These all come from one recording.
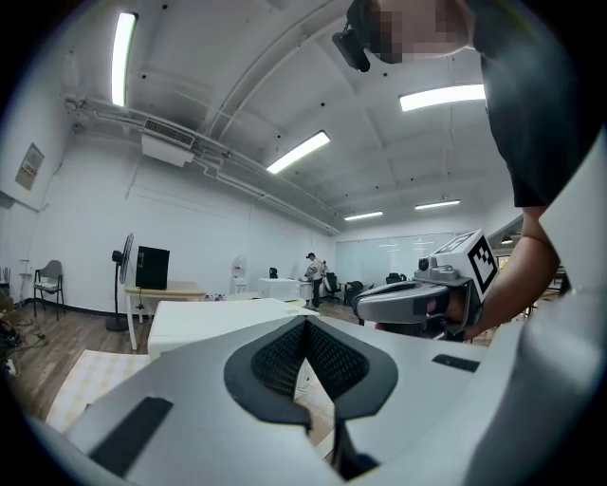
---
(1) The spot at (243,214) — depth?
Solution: 3.20 m, roughly.
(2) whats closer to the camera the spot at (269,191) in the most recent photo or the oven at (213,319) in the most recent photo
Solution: That's the oven at (213,319) in the most recent photo.
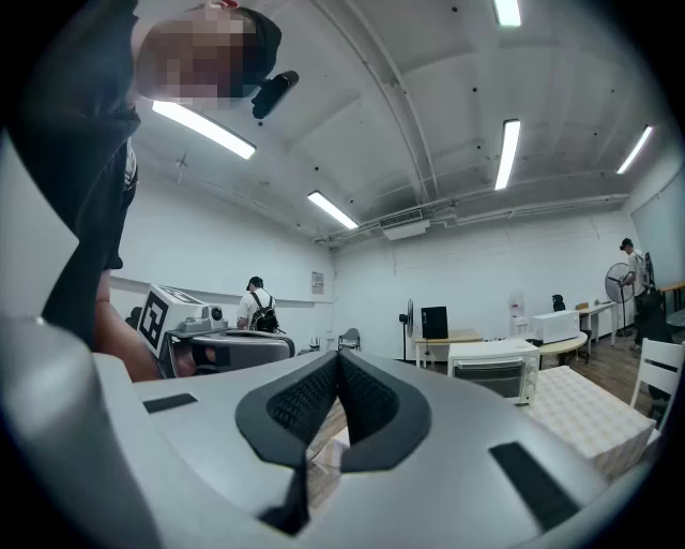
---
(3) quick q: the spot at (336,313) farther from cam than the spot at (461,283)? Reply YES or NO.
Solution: YES
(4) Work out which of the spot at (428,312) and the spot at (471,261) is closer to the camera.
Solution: The spot at (428,312), it seems.
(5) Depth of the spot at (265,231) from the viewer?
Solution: Maybe 3.09 m.
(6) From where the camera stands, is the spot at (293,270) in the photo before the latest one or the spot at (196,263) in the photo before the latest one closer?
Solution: I'd say the spot at (196,263) in the photo before the latest one.
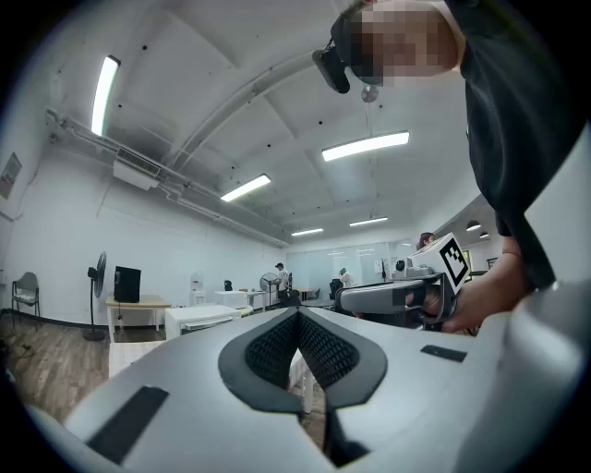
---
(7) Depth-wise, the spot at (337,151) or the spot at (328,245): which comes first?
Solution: The spot at (337,151).
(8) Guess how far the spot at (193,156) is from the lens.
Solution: Its depth is about 2.50 m.
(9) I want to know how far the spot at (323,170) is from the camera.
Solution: 3.16 m from the camera.
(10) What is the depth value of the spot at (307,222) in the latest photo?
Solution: The camera is 5.94 m from the spot at (307,222) in the latest photo.
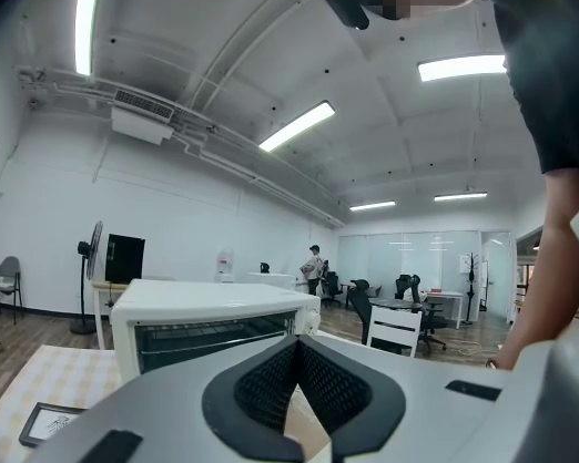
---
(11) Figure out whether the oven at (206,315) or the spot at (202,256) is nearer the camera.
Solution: The oven at (206,315), by the look of it.
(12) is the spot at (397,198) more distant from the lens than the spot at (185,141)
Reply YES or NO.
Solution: YES
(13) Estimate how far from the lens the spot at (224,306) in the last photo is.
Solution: The depth is 0.24 m.
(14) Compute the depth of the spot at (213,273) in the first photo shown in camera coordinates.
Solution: Approximately 2.64 m.
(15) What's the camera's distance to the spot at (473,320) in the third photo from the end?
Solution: The spot at (473,320) in the third photo from the end sits about 2.62 m away.
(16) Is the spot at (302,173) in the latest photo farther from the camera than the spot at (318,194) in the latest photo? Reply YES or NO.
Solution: NO
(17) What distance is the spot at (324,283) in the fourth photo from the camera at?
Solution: That's 5.16 m.
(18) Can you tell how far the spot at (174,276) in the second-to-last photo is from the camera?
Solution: Roughly 2.52 m.
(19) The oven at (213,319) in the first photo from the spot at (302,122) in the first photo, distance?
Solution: 2.99 m or so.
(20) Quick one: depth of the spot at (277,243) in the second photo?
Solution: I'd say 3.29 m.
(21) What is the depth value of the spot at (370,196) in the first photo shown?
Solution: About 4.17 m from the camera.
